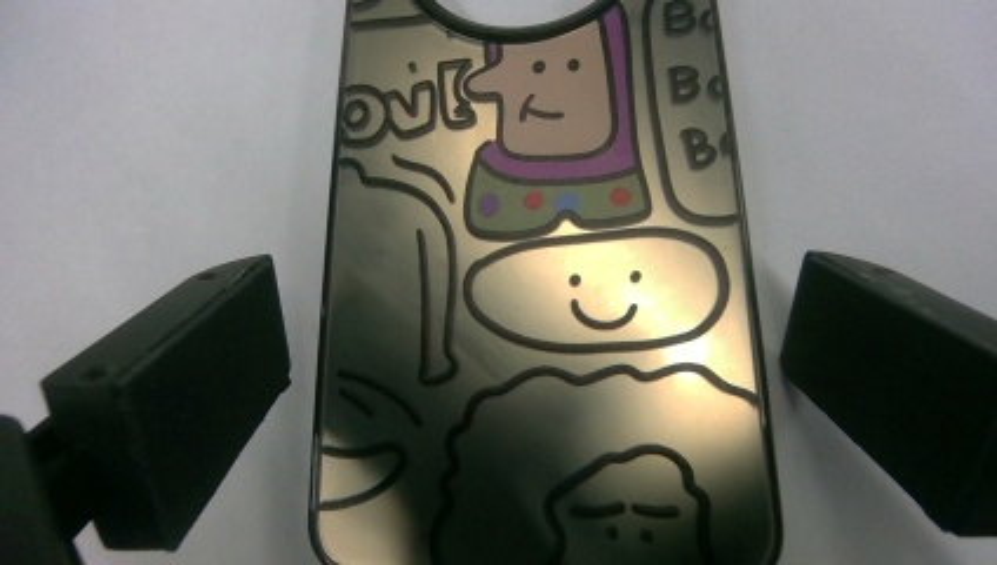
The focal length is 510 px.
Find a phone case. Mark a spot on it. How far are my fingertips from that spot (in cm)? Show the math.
Where the fingertips would meet: pixel (538, 312), depth ≈ 11.2 cm
Phone case: pixel (542, 406), depth ≈ 8.7 cm
Forward = object depth − fingertip depth = 8.7 − 11.2 = -2.5 cm
Right of the fingertips ≈ -0.1 cm
Down from the fingertips ≈ 1.4 cm
Total distance = √(forward² + right² + down²) = √((-2.5)² + (-0.1)² + 1.4²) = 2.9 cm
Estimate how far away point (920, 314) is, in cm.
6.4
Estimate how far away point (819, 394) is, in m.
0.080
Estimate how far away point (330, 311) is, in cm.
9.5
